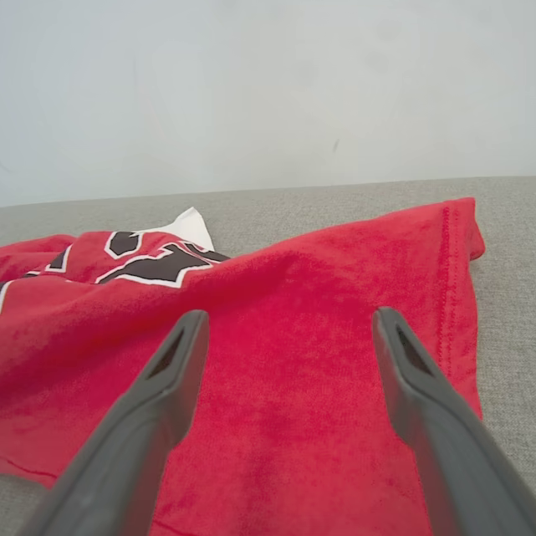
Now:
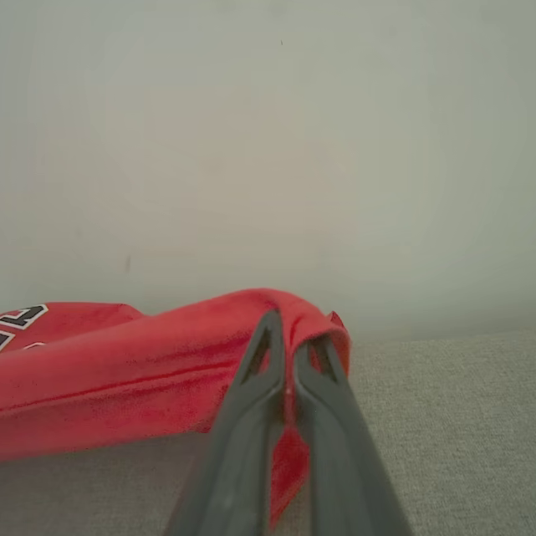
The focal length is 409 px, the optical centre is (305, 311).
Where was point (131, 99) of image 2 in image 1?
[370, 18]
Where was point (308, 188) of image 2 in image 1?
[477, 79]
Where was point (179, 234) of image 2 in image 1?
[380, 115]
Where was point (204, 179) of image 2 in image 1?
[406, 73]
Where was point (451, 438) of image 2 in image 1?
out of view
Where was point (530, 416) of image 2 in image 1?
out of view
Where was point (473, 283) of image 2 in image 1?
out of view
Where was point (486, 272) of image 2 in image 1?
out of view
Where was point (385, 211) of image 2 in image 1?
[530, 97]
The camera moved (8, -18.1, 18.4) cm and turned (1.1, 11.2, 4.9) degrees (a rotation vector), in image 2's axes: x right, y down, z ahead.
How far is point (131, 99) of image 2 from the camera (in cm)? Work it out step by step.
In image 1: (370, 18)
Lens distortion: small
Corrected for the turn = (370, 18) rotated by (-1.1, -11.2, -4.9) degrees = (265, 30)
Parallax in x = 265 - 131 = 134 px
Pixels from centre = 265 - 305 = -40 px
Depth = (focal length * move right - pixels from centre * move ahead) / parallax = (409 * 8 - (-40) * 18.4) / 134 = (3272 - (-736)) / 134 = 4008 / 134 = 29.9 cm
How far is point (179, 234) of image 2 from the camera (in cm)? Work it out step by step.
In image 1: (380, 115)
Lens distortion: small
Corrected for the turn = (380, 115) rotated by (-1.1, -11.2, -4.9) degrees = (283, 125)
Parallax in y = 125 - 234 = -109 px
Pixels from centre = 125 - 311 = -186 px
Depth = (focal length * move down - pixels from centre * move ahead) / parallax = (409 * (-18.1) - (-186) * 18.4) / (-109) = (-7402.9 - (-3422.4)) / (-109) = -3980.5 / (-109) = 36.5 cm
